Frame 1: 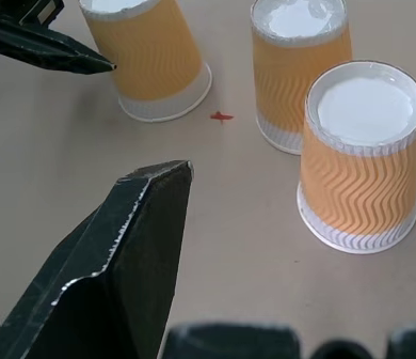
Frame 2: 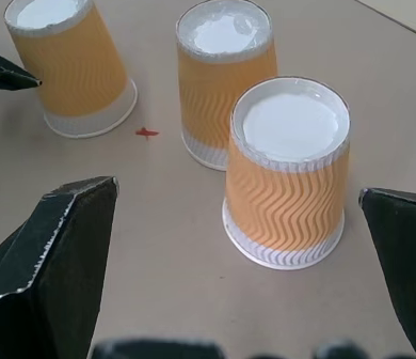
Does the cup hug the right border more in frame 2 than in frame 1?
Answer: No.
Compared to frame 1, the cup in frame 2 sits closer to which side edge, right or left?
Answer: Left.
